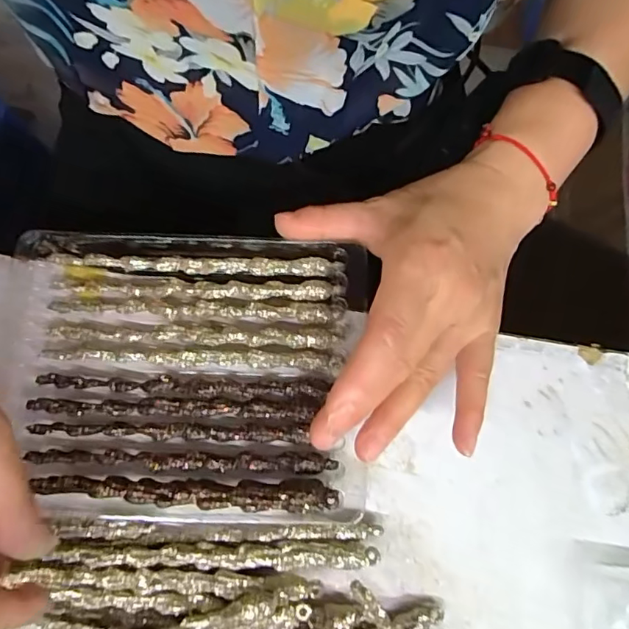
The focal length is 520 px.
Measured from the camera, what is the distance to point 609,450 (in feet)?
0.879

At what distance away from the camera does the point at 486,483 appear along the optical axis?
26.8 cm

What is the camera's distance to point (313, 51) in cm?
23.1

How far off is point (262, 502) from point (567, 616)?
6.28 inches

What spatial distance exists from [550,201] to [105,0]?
0.245 meters

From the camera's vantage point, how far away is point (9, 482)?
8.13 inches

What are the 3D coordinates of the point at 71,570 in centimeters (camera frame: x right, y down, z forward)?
(-11.2, 11.8, 24.4)

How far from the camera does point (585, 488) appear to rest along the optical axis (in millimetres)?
265

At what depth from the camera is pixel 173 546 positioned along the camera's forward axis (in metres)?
0.248

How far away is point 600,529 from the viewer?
0.854ft

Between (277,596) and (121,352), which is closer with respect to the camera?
(277,596)

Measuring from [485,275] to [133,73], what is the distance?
211 millimetres

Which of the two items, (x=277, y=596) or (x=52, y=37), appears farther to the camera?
(x=52, y=37)

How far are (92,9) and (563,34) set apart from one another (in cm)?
25.9

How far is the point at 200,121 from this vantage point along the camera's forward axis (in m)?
0.298

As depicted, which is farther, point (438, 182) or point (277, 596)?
point (438, 182)

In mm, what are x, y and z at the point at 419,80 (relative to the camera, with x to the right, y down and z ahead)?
(59, -130, 282)

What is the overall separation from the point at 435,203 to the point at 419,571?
0.183 metres

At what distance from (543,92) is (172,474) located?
0.287 m

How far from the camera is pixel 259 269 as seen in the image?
276 mm

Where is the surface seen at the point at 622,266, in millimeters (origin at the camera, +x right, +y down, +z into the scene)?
(328, -51, 541)
